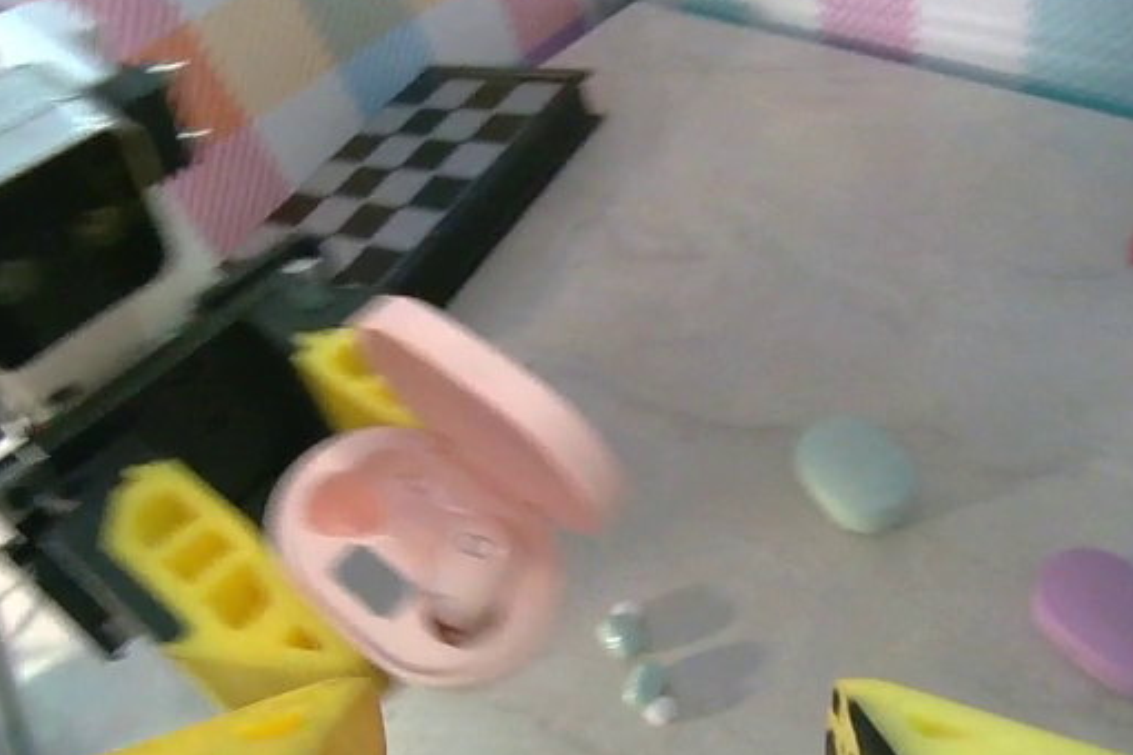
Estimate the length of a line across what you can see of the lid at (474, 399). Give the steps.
Physical size ≈ 5.7 cm
Endpoints: (363, 313), (610, 505)
Size in pixels = √((610 − 363)² + (505 − 313)²) = 313 px
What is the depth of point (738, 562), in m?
0.412
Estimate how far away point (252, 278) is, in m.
0.216
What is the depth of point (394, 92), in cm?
79.0
